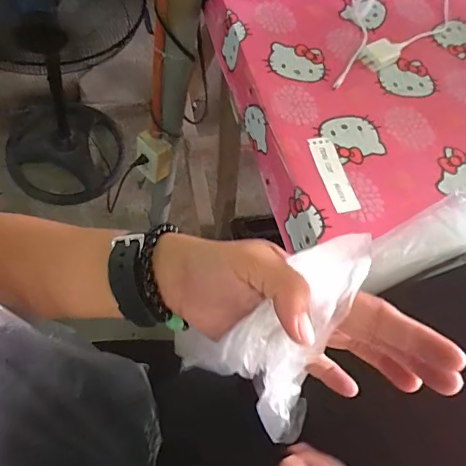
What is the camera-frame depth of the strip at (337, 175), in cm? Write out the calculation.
Edge pixels: (316, 137), (349, 213)
Actual size across the line of sight ~ 10.0 cm
Size in the image = sqrt((349 - 316)**2 + (213 - 137)**2) = 83 px
Focal length ~ 440 px
Distance = focal length * actual size / size in the image = 440 * 10.0 / 83 = 53.0 cm
